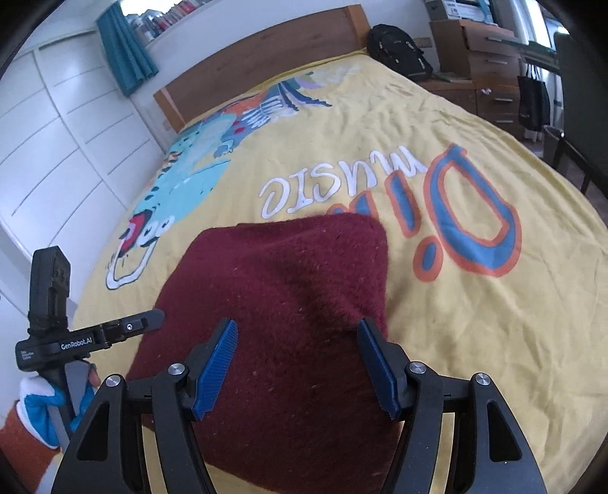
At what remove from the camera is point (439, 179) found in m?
0.267

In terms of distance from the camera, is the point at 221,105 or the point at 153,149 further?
the point at 153,149

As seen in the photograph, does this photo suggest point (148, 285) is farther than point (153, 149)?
No

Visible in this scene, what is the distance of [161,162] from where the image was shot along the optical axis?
1.609 m

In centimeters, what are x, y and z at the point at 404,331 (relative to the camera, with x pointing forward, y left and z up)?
(17.4, -8.7, -6.1)

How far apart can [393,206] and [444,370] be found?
195mm

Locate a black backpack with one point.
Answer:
(399, 49)

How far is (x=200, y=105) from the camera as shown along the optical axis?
1.306 meters

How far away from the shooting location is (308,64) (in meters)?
1.042

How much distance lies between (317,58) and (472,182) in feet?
4.622

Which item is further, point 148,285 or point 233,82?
point 233,82

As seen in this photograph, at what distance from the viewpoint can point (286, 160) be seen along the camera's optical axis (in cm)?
46.1

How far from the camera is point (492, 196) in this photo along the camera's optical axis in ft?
0.710

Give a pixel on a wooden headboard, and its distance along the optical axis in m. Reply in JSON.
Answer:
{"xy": [265, 64], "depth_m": 1.098}

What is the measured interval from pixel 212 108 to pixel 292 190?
1.480 metres

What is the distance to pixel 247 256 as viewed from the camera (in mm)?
225

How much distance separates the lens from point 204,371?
0.072 metres

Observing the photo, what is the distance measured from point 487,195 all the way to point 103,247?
62.96 inches

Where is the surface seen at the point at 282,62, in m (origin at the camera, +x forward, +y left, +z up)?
(1.090, 0.109, 1.243)
